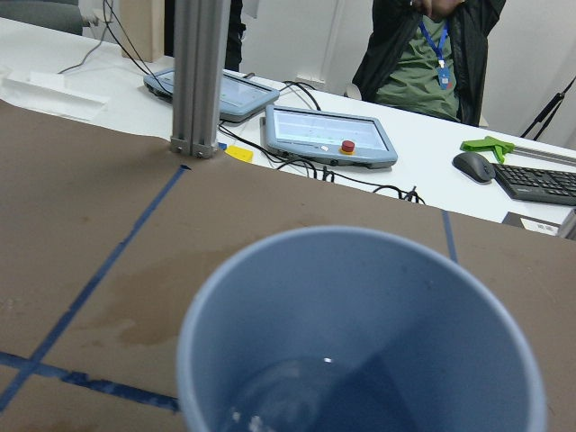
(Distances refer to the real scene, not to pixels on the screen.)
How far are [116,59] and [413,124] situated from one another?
86.2 centimetres

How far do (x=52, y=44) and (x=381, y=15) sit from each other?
117.5 centimetres

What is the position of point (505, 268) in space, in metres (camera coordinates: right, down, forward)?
(0.289, 0.072, 0.556)

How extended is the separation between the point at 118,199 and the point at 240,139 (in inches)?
17.03

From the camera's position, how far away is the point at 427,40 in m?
1.611

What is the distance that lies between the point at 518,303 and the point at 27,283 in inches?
21.47

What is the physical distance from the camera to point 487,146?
1.111m

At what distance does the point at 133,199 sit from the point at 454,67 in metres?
1.484

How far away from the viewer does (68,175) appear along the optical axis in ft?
1.825

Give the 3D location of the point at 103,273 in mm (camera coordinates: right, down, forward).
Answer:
(-193, 61, 434)

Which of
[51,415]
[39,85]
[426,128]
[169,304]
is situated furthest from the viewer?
[426,128]

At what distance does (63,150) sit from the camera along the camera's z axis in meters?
0.598

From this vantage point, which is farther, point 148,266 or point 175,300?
point 148,266

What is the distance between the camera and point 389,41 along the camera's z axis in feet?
5.386

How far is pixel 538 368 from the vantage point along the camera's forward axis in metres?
0.431

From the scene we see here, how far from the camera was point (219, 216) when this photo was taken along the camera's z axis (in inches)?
21.29

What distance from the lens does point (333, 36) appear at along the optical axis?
2.303 meters

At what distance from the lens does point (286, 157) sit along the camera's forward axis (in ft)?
2.899

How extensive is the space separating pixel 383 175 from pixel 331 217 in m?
0.370

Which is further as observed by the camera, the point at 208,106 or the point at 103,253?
the point at 208,106

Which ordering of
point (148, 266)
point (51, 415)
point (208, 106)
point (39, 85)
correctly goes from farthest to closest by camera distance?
point (39, 85)
point (208, 106)
point (148, 266)
point (51, 415)

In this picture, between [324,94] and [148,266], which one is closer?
[148,266]

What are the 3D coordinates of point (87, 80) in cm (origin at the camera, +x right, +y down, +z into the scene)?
(-50.4, -33.6, 104.1)
